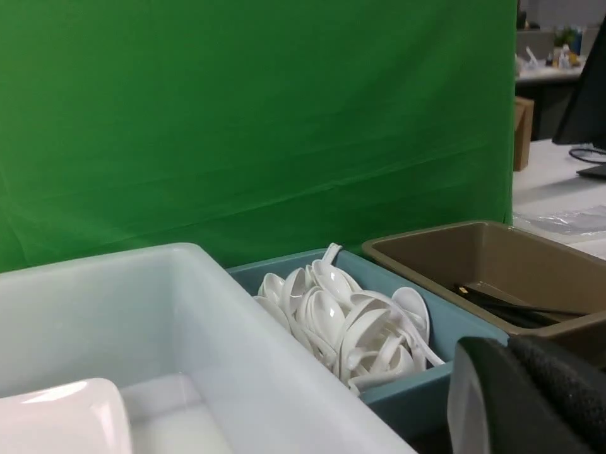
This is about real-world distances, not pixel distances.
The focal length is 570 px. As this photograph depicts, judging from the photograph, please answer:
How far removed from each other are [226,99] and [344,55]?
16.3 cm

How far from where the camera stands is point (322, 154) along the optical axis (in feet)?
2.378

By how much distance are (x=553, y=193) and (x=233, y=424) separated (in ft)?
3.674

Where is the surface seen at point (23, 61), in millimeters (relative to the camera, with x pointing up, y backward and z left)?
(155, -527, 262)

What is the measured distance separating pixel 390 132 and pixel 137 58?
345 millimetres

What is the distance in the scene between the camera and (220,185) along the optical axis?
2.184 feet

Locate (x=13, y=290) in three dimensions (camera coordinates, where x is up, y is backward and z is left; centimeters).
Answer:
(-6.1, -53.8, 27.9)

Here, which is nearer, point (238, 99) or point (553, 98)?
point (238, 99)

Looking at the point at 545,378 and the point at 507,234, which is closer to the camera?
the point at 545,378

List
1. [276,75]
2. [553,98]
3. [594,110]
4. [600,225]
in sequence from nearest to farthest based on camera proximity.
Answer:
[276,75] → [600,225] → [594,110] → [553,98]

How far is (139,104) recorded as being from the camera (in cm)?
59.3

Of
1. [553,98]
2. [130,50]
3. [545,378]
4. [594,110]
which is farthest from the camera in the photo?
[553,98]

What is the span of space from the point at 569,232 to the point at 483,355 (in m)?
1.080

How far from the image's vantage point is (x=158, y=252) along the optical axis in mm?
604

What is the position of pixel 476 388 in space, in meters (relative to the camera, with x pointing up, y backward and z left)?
(-0.028, -0.100, -0.030)

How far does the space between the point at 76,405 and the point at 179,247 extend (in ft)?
0.609

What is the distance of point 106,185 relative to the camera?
0.599 m

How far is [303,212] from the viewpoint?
73.4cm

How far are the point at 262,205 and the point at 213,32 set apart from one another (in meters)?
0.209

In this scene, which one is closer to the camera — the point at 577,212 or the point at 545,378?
the point at 545,378

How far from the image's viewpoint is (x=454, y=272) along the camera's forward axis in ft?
2.751

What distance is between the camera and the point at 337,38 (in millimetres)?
689

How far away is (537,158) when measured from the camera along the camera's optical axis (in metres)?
1.766
